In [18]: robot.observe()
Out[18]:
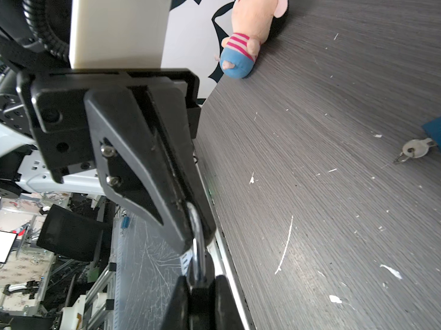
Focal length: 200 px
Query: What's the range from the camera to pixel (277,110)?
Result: 37.6 cm.
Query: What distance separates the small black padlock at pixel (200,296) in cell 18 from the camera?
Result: 7.6 cm.
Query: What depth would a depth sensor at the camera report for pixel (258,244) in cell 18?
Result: 31.5 cm.
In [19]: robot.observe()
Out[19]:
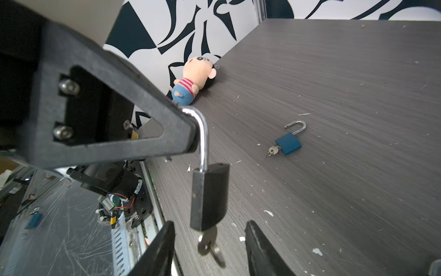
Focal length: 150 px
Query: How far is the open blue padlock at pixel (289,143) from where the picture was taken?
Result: 30.4 cm.
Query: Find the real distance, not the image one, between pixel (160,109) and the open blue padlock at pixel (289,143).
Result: 29.1 cm.
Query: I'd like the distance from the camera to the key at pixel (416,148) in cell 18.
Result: 21.9 cm.
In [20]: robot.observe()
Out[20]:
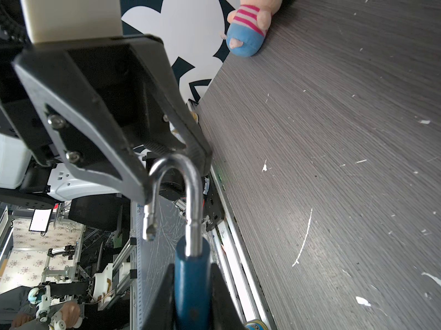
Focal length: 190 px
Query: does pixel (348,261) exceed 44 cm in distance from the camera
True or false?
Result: False.
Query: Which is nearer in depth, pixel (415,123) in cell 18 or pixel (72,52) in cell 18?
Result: Pixel (72,52) in cell 18.
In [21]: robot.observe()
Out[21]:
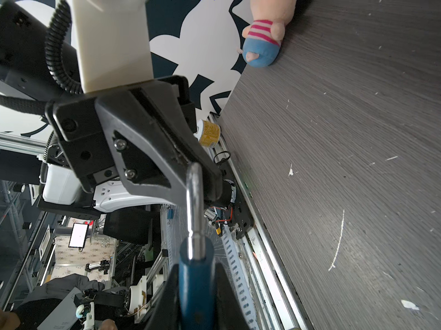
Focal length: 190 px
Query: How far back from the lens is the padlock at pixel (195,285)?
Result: 6.2 cm.
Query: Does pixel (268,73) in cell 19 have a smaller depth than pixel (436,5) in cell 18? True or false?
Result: False.
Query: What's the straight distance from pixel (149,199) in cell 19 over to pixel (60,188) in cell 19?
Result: 46.9 cm.
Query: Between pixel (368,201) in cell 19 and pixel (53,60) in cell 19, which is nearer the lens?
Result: Pixel (53,60) in cell 19.
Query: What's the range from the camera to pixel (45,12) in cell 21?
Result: 37.2 cm.
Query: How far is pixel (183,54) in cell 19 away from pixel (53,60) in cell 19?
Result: 63.1 cm.
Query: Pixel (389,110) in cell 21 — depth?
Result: 24.8 cm.
